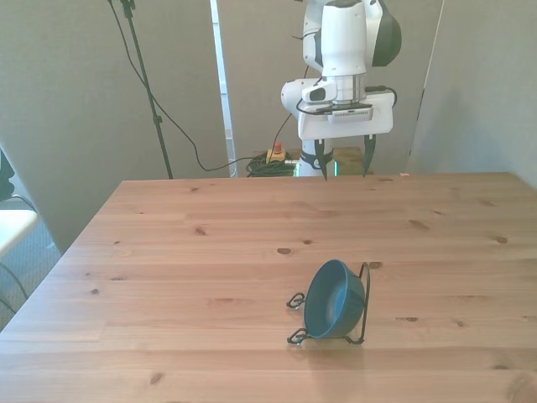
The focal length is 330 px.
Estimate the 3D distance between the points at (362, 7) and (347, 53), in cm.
8.1
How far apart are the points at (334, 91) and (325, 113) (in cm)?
5.3
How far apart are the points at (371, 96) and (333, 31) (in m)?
0.153
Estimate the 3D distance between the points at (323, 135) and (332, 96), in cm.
8.5
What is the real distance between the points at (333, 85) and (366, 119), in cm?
10.5
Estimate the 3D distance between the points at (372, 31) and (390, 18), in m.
0.048
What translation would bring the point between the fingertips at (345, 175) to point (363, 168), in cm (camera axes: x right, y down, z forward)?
3.8, -1.6, -1.6
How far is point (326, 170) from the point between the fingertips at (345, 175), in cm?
5.0
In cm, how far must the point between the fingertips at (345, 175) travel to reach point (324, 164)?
6.1
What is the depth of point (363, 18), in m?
0.595
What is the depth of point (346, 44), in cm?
60.0
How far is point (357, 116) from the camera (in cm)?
68.3
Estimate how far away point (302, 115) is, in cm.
67.7
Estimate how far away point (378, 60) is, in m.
0.693
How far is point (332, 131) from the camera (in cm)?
69.5
